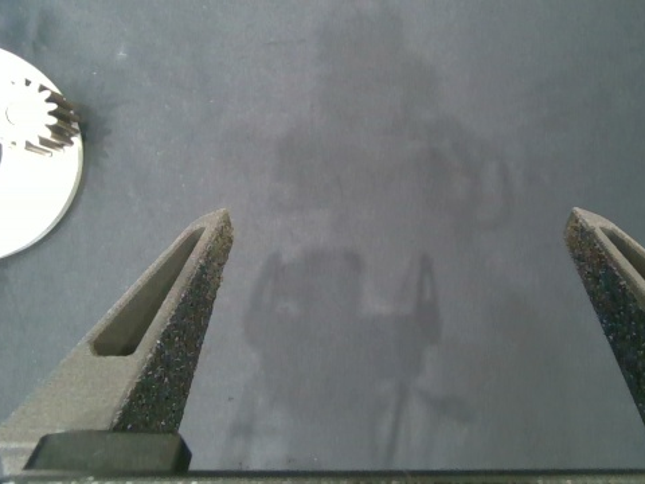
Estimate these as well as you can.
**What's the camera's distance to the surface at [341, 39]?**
about 30.0 cm

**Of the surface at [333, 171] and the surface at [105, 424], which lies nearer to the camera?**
the surface at [105, 424]

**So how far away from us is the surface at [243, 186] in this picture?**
about 29.6 cm

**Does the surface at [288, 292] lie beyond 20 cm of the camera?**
yes

